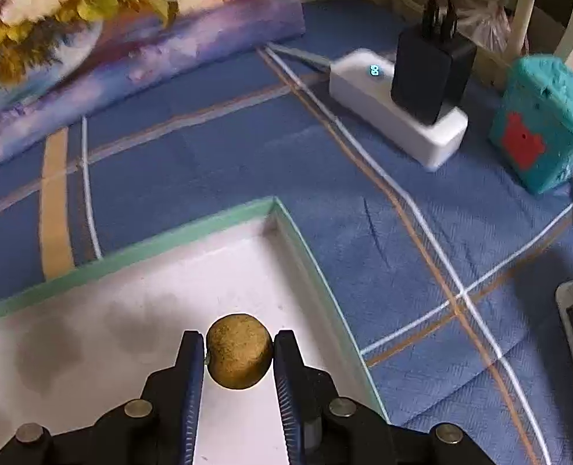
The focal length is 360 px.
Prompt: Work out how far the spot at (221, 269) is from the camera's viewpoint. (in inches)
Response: 8.3 in

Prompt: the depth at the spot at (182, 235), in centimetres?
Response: 19.7 cm

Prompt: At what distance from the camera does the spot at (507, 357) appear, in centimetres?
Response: 17.6 cm

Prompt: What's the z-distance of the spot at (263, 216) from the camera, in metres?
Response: 0.209 m

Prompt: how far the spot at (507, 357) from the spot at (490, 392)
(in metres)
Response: 0.024 m

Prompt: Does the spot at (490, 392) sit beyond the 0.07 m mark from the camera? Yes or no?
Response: Yes

